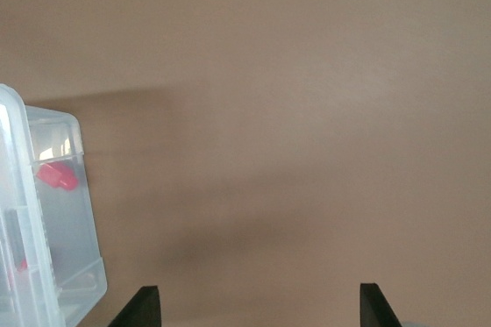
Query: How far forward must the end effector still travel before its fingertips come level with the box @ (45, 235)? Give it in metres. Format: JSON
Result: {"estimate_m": 0.24}
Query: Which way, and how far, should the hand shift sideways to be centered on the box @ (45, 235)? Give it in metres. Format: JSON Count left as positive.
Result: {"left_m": 0.27}
